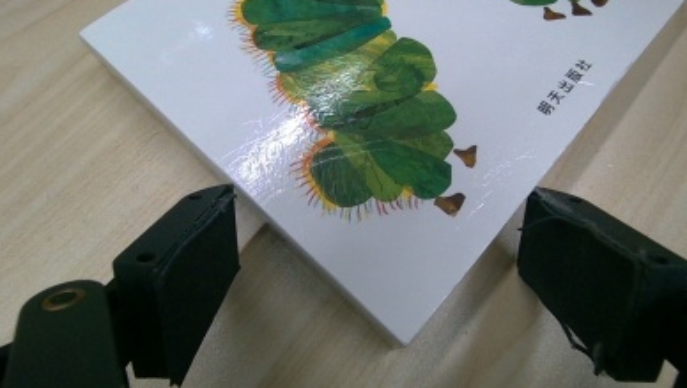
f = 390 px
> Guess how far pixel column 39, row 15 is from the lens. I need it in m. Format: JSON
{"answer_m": 0.141}
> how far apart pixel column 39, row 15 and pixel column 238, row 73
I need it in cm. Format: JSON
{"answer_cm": 9.9}
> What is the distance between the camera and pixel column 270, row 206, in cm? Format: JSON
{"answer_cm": 8.9}
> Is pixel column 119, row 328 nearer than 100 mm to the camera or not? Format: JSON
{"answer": true}
